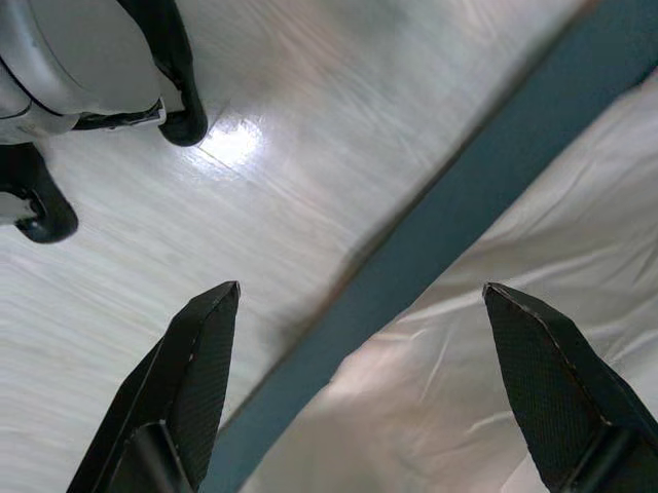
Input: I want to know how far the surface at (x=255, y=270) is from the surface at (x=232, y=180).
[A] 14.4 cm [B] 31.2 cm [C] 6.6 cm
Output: A
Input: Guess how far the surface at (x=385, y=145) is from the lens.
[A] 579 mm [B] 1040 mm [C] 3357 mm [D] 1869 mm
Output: A
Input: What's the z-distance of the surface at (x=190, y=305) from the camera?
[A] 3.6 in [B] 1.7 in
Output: A
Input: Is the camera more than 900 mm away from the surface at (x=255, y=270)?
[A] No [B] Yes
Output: A
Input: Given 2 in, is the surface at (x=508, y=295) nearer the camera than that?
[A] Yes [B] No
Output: B
